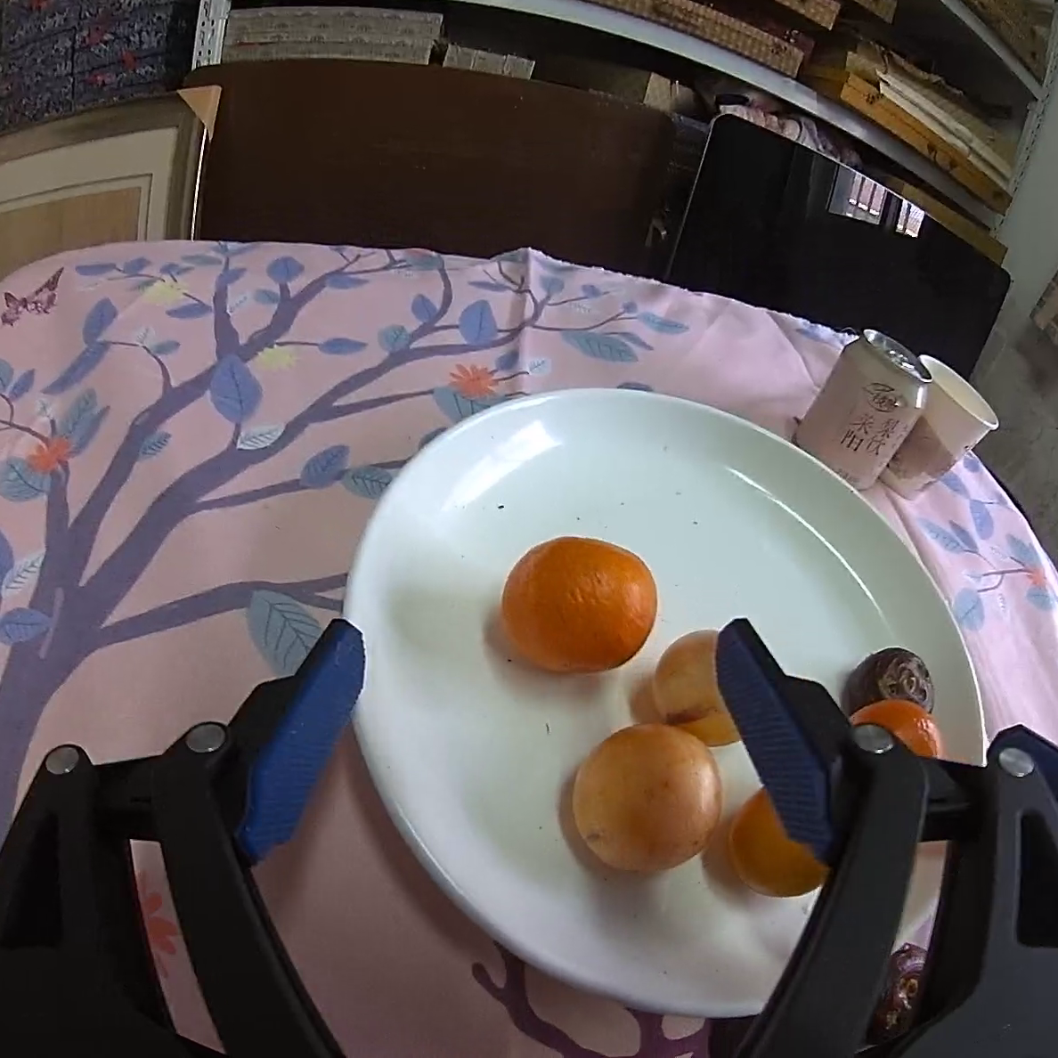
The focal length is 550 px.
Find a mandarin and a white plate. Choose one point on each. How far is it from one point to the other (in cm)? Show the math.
Mandarin: at (579, 603), depth ≈ 15.0 cm
White plate: at (637, 469), depth ≈ 25.3 cm
Offset in the image plane ≈ 5.3 cm
Depth offset = 25.3 - 15.0 = 10.3 cm
Straight-line distance = sqrt(offset in the image plane^2 + depth offset^2) = sqrt(5.3^2 + 10.3^2) = 11.6 cm
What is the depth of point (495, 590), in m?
0.195
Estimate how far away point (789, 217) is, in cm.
86.6
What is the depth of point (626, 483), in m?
0.248
